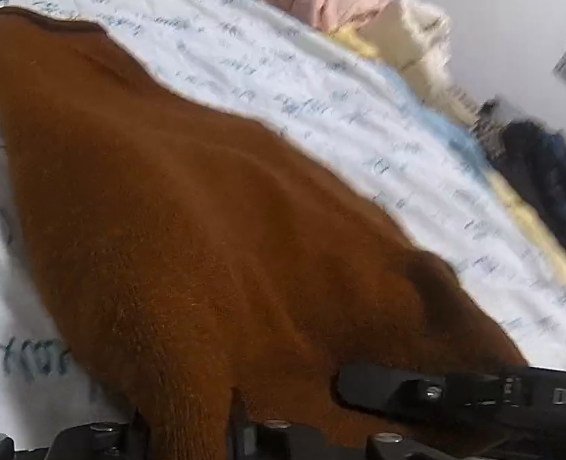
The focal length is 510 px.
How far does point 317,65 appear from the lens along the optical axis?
25.67 inches

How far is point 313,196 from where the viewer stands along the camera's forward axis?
27.6cm

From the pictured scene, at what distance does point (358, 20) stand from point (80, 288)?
101.0 cm

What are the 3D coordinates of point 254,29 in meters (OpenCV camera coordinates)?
(-0.029, -0.262, 0.632)

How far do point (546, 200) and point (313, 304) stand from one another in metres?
0.93

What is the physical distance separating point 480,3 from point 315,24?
1.41 m

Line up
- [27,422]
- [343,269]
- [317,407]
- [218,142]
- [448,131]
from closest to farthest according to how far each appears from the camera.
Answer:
[27,422], [317,407], [343,269], [218,142], [448,131]

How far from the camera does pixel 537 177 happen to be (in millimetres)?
972

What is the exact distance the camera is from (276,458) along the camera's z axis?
90 mm

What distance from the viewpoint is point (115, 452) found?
8.5 cm

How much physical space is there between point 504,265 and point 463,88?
182.4 centimetres

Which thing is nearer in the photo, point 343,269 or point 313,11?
point 343,269

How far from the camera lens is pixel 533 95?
1997 millimetres

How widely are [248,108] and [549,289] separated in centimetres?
36.9

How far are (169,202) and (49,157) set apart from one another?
53 mm

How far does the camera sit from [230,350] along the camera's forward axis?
153 millimetres

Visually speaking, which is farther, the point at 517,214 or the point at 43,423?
the point at 517,214

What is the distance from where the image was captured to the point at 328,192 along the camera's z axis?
0.943 feet

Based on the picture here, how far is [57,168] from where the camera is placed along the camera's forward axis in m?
0.18

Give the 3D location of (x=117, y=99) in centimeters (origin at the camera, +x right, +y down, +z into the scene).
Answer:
(-9.1, -7.6, 27.4)

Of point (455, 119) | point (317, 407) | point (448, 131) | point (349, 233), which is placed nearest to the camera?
point (317, 407)

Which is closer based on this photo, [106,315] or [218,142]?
[106,315]

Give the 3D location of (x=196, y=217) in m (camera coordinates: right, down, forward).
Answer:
(-0.032, -0.005, 0.188)
